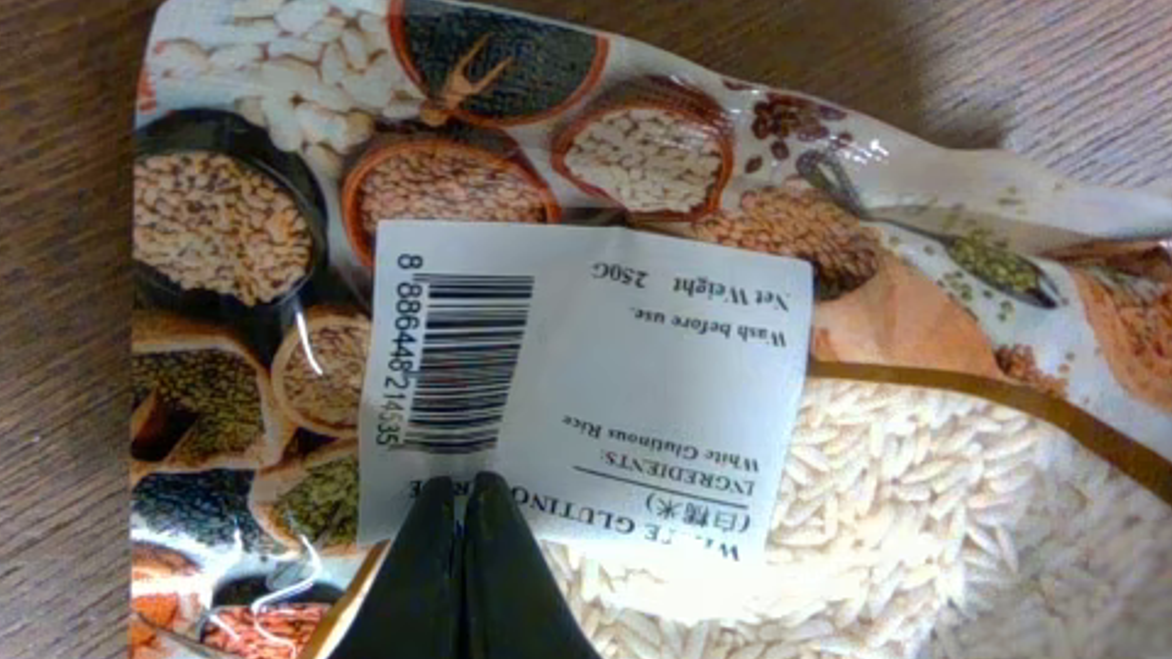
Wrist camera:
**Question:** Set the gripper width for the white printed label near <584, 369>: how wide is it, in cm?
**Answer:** Just about 4.8 cm.

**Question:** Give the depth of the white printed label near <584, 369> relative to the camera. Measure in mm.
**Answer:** I'd say 88 mm.

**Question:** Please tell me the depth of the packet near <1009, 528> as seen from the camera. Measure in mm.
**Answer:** About 93 mm.

